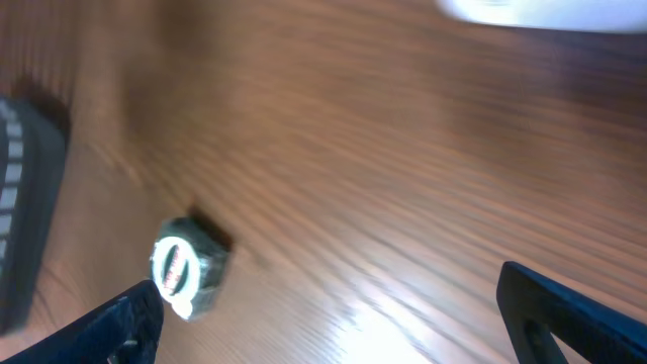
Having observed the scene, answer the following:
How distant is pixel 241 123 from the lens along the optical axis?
0.889 feet

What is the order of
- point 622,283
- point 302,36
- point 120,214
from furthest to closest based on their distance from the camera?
point 120,214
point 302,36
point 622,283

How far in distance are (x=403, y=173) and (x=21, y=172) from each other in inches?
17.63

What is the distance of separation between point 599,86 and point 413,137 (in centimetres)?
9.0

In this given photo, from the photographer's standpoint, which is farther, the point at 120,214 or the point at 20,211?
the point at 20,211

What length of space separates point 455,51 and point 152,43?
0.300 m

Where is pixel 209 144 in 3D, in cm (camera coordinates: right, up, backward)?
(-9.8, 3.2, -29.0)

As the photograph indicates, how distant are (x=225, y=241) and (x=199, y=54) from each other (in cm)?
17.1

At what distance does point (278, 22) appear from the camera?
25.3 centimetres

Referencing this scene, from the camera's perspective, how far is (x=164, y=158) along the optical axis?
32.3 centimetres

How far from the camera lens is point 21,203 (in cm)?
40.4

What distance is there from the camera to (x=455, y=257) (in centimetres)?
18.5

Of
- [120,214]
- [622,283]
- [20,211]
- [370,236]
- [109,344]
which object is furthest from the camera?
[20,211]

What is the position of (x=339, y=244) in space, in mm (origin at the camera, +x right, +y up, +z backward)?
(13, -43, -223)

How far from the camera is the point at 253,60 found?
266 mm

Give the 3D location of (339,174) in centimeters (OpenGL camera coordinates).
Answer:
(1.3, 0.4, -22.4)

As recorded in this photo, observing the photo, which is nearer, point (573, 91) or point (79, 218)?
point (573, 91)

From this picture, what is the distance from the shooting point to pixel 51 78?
459mm

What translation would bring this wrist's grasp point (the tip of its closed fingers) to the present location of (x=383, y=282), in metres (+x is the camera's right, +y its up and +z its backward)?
(0.040, -0.030, -0.112)

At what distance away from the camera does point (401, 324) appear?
20.0cm

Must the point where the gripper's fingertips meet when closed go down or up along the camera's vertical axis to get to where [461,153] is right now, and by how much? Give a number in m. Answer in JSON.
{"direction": "up", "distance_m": 0.050}

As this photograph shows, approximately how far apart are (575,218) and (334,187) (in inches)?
5.28

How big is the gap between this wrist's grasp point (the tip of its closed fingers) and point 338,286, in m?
0.134

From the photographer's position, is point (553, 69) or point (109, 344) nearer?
point (109, 344)

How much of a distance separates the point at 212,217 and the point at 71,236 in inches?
10.50

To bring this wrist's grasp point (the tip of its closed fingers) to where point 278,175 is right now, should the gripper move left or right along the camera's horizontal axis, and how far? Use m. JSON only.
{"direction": "left", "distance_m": 0.032}

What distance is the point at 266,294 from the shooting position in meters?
0.255
